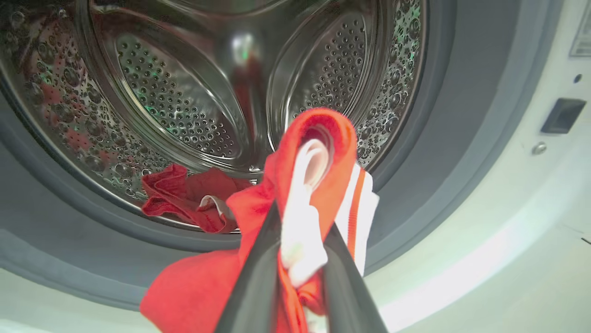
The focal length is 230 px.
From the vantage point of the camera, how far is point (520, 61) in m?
0.087

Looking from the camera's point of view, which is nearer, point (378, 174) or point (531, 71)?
point (531, 71)

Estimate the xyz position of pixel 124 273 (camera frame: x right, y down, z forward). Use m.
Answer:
(-0.110, 0.070, 0.143)

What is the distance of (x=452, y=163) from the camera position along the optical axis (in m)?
0.111

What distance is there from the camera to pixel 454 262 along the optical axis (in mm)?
162

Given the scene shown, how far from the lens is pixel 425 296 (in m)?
0.171

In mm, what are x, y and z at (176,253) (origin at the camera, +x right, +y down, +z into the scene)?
(-91, 68, 173)

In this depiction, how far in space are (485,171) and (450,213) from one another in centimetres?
3.0

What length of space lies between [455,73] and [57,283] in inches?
9.15

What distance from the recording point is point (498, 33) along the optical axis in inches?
3.27

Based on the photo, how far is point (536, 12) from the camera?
7.6cm

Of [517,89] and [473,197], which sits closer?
[517,89]

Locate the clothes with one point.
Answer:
(323, 134)

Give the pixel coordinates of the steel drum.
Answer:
(184, 101)

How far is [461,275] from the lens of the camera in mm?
162

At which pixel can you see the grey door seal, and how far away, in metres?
(452, 116), 0.107 metres

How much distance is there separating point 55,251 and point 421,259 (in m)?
0.233

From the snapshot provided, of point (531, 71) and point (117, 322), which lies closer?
point (531, 71)

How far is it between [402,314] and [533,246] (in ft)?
0.341

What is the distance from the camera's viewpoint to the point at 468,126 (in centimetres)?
10.3
